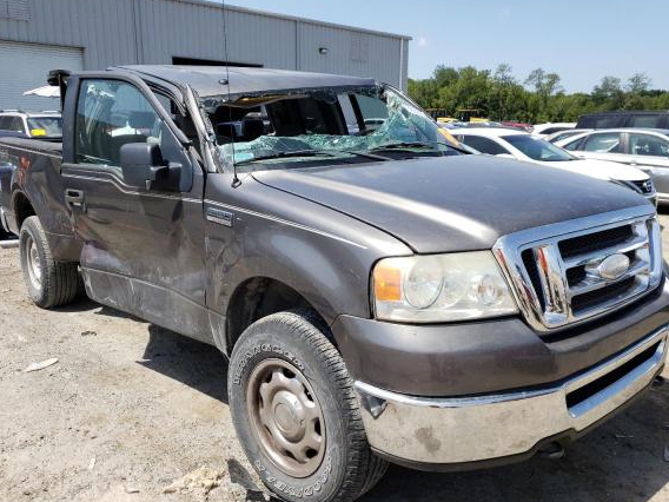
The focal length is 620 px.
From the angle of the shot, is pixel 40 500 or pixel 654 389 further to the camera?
pixel 654 389

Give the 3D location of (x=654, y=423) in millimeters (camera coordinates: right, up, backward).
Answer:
(1783, -962, -3455)

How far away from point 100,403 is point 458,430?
8.05 ft

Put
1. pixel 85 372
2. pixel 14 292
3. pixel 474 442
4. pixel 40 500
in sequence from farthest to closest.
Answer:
pixel 14 292
pixel 85 372
pixel 40 500
pixel 474 442

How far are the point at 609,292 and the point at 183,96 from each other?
2.36m

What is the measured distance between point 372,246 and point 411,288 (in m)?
0.21

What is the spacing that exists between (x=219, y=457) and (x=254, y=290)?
900mm

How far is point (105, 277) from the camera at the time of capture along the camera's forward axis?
3973 mm

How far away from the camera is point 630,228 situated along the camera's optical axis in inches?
109

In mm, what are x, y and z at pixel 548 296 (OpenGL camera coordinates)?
(786, -167, -2281)

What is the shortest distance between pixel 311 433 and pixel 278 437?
247 mm

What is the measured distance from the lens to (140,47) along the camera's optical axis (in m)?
21.3

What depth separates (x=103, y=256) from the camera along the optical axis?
3.96m

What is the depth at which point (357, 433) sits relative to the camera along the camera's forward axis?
92.6 inches

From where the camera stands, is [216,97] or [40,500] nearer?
[40,500]

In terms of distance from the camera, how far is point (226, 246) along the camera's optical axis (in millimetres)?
2944

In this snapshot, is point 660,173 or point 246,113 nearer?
point 246,113

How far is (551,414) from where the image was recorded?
224 centimetres

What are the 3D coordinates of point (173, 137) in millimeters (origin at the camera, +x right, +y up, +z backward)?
(-860, 609, -3345)

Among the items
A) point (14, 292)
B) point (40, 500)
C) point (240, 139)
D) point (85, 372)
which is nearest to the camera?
point (40, 500)

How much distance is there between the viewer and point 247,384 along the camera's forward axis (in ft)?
9.28

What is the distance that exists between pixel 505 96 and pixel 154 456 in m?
80.2

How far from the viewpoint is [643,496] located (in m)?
2.80
